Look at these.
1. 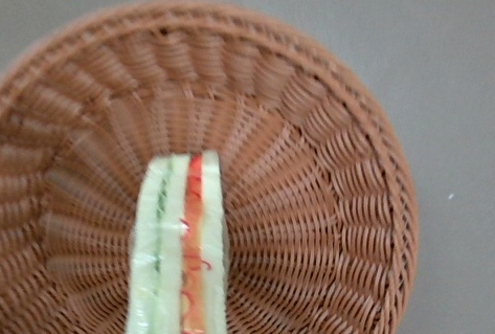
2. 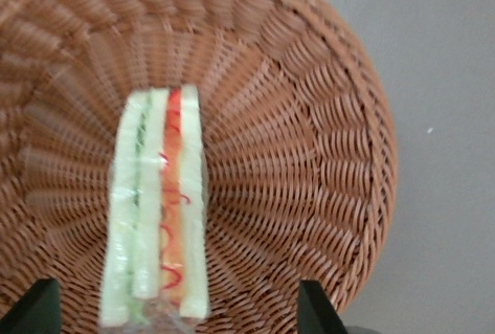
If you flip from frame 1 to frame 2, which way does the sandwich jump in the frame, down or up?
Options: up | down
up
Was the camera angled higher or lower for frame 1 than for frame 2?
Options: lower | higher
higher
